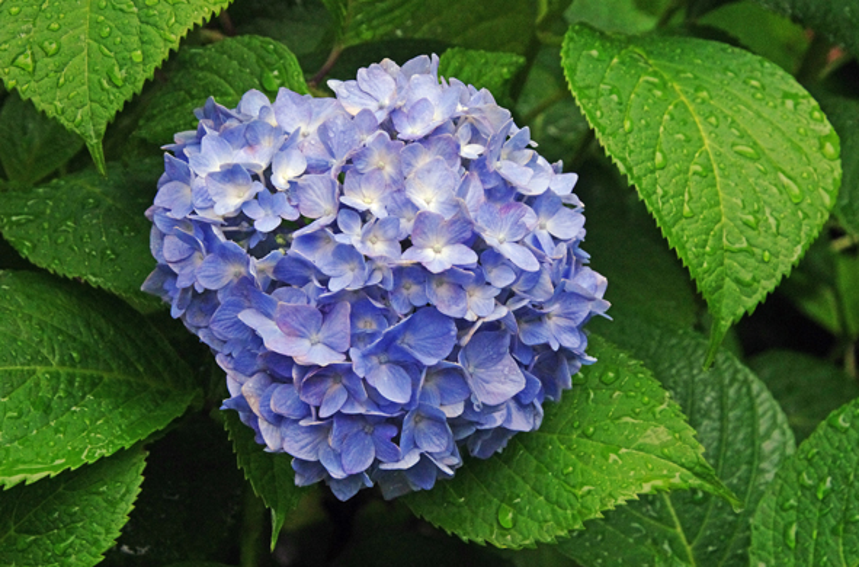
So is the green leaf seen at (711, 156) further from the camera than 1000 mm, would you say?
no
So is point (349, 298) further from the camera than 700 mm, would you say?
no
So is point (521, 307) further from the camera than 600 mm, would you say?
no
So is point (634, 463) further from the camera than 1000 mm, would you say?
no
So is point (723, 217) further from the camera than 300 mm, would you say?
yes
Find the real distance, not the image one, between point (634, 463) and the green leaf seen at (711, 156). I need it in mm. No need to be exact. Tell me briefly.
Approximately 114 mm.
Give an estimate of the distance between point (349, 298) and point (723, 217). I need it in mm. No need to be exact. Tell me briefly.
About 137 mm, straight-line.
